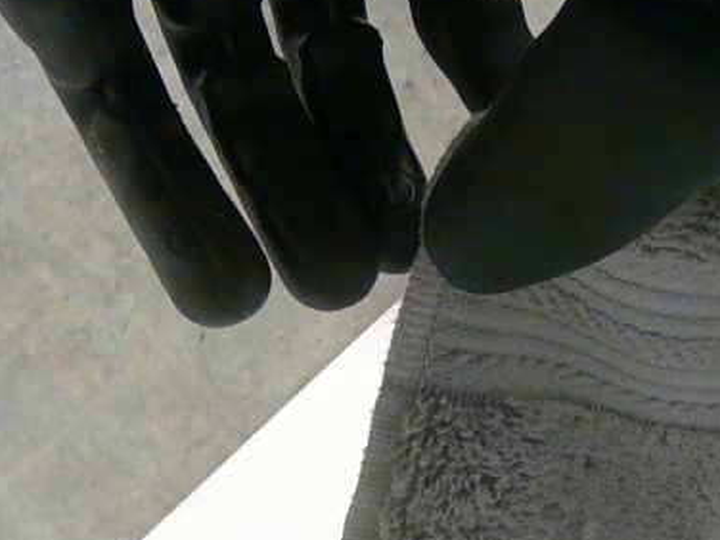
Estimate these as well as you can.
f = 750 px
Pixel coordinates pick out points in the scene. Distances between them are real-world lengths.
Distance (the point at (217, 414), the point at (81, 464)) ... 123mm
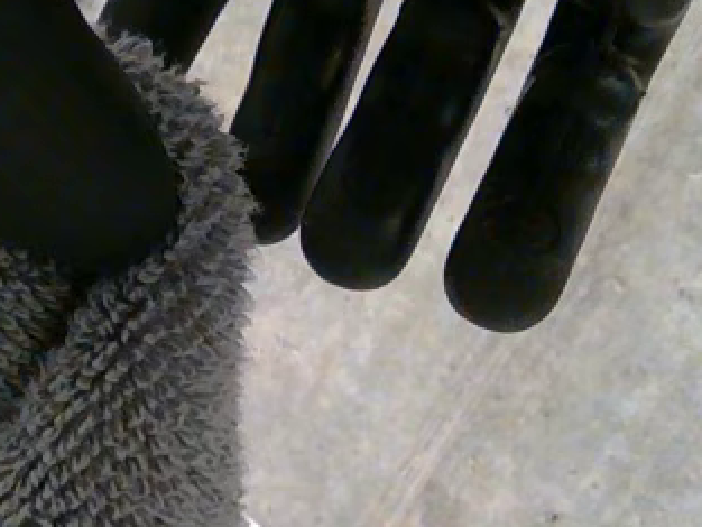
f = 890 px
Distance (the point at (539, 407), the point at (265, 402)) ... 230mm
